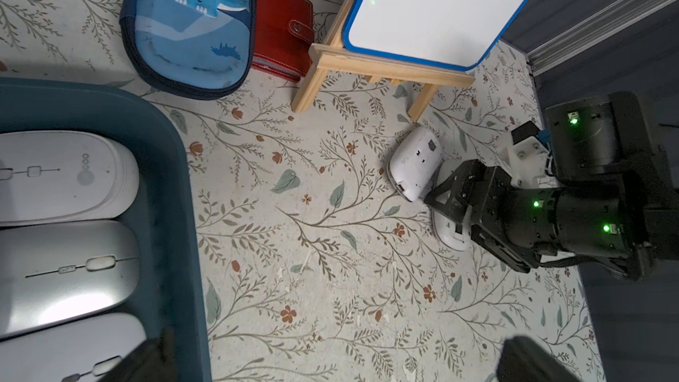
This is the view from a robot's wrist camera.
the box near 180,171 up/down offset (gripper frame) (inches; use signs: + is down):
0.9
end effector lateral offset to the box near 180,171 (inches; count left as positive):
4.0
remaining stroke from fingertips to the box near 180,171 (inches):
5.5
